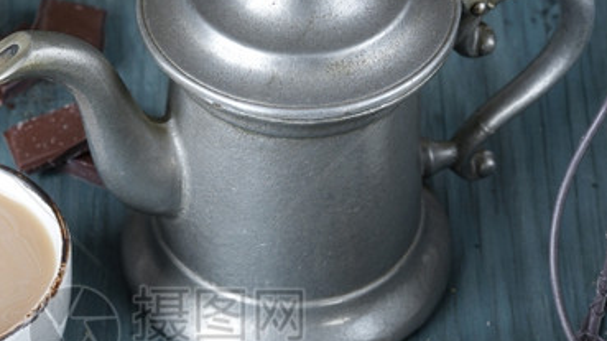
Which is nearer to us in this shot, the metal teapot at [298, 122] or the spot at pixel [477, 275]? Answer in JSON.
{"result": "metal teapot at [298, 122]"}

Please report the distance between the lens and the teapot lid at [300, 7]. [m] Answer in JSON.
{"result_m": 0.681}

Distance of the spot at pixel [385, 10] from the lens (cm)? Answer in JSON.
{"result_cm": 68.7}

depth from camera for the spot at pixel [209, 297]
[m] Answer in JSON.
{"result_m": 0.768}

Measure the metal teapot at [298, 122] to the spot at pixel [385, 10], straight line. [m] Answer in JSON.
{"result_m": 0.044}

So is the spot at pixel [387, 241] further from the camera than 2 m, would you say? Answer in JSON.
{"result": false}

